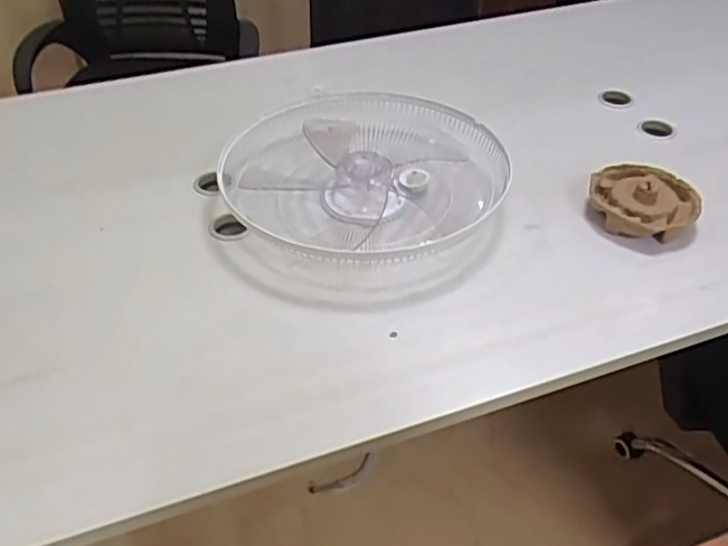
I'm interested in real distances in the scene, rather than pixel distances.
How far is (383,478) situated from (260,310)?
657mm

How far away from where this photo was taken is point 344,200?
3.487ft

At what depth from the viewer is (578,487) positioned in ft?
4.969

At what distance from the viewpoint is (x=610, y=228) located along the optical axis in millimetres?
1038

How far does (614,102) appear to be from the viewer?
130.3 centimetres

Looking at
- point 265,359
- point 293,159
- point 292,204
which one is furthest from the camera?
point 293,159

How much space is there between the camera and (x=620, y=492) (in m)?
1.507

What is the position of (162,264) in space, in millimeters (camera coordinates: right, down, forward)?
(-280, -12, 964)

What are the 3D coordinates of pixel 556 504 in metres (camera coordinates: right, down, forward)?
(0.410, 0.492, 1.478)

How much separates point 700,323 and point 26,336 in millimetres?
858

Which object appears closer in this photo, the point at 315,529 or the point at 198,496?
the point at 198,496

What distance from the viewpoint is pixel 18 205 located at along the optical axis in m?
1.003

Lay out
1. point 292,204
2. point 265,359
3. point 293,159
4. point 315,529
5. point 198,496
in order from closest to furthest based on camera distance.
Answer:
point 198,496
point 265,359
point 292,204
point 293,159
point 315,529

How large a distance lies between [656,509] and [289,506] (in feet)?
2.525

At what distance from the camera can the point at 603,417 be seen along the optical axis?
158.3 cm

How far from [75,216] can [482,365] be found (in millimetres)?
624

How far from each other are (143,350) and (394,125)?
578 millimetres

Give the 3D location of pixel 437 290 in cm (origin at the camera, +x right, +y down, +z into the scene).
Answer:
(10.4, 2.4, 97.3)

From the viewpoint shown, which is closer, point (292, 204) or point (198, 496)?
point (198, 496)

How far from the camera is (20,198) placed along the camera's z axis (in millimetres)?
1018

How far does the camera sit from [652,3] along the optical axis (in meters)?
1.525

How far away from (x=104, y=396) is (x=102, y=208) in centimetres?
35.0

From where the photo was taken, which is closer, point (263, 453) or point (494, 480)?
point (263, 453)
